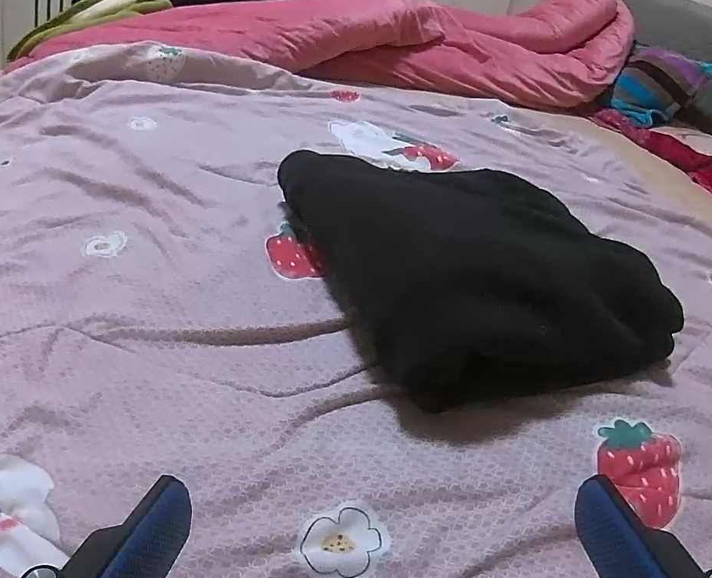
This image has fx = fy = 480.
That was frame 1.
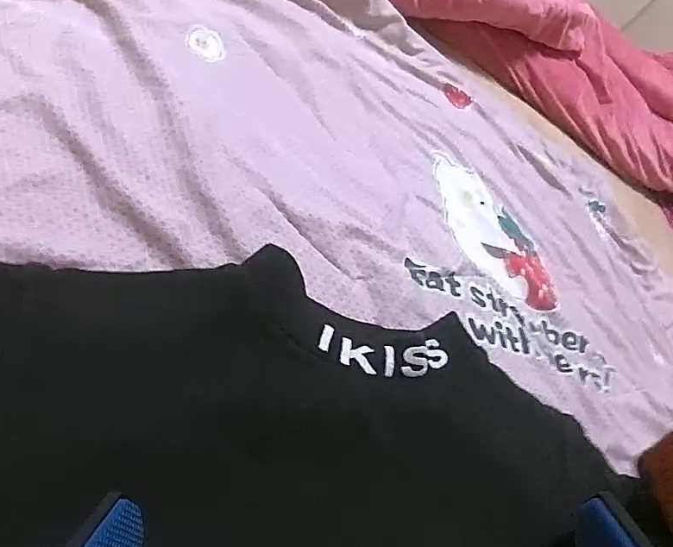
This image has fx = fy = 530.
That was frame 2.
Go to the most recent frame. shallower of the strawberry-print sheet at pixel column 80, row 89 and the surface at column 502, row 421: The strawberry-print sheet at pixel column 80, row 89
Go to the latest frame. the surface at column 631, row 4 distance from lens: 227 centimeters
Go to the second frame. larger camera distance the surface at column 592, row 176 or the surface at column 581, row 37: The surface at column 581, row 37
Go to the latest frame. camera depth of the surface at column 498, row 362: 36 centimeters
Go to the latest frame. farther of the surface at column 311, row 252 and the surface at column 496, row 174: The surface at column 496, row 174
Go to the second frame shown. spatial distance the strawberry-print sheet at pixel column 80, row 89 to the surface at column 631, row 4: 296 centimeters
